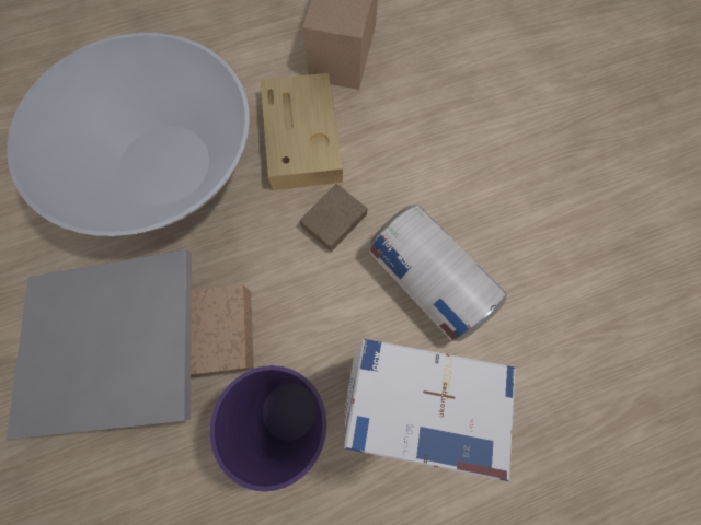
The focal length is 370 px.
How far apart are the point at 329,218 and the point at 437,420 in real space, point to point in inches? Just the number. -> 10
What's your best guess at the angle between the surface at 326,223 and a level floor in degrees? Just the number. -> 0
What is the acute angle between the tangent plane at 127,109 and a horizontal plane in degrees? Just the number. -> 45
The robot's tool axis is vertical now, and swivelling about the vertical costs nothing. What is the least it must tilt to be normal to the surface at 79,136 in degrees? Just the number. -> 47
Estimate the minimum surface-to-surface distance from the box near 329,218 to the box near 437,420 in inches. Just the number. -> 4
